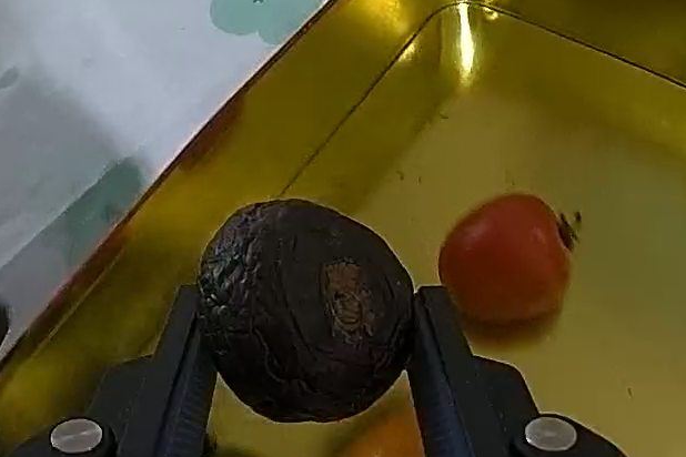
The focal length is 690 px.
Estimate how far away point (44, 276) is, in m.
0.214
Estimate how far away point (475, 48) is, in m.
0.229
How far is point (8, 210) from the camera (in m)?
0.235
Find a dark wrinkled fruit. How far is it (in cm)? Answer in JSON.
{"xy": [305, 301], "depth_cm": 10.3}
